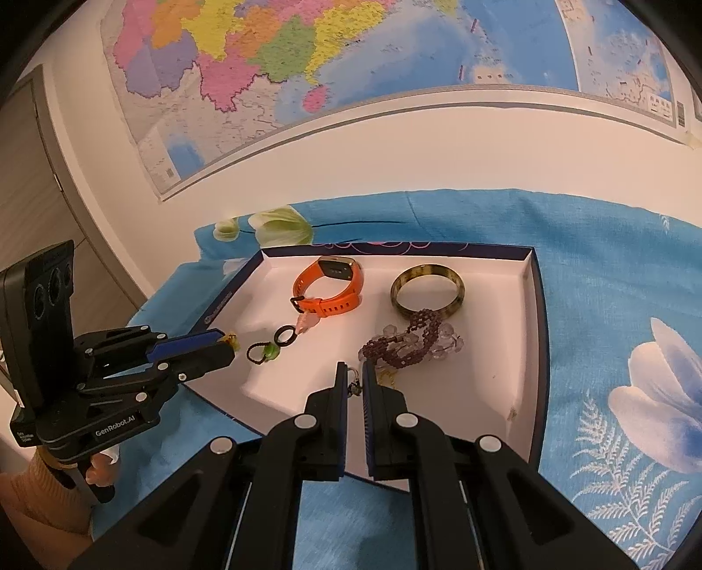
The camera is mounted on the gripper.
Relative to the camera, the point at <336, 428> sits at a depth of 8 centimeters.
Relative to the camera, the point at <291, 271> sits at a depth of 31 centimeters.
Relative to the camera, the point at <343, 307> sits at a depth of 23 centimeters.
